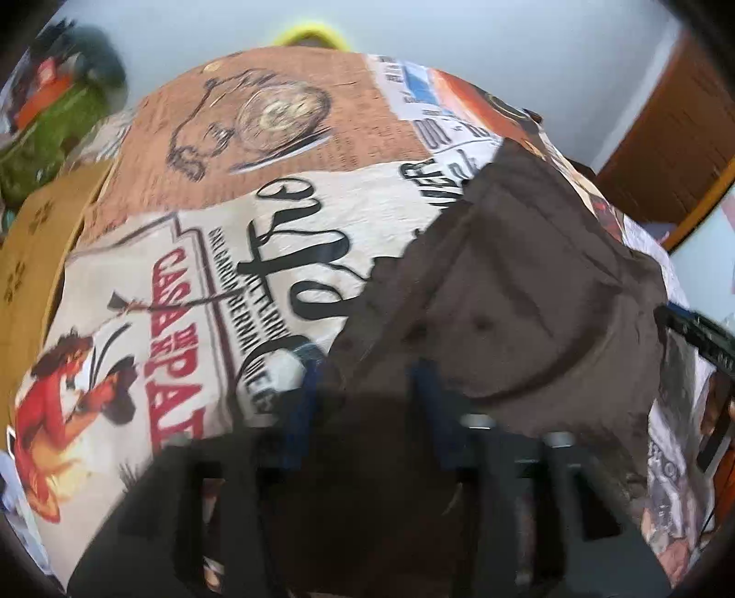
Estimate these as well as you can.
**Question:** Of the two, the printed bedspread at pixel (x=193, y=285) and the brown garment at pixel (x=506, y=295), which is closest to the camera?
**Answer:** the brown garment

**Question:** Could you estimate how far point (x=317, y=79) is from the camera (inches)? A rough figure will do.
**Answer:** 13 in

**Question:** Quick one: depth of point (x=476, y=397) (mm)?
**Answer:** 119 mm

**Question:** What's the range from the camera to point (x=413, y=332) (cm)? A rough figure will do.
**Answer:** 13 cm

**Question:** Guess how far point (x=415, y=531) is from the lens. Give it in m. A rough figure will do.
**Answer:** 0.08 m

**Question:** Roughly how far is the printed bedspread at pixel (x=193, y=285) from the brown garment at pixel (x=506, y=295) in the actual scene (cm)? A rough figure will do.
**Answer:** 22 cm

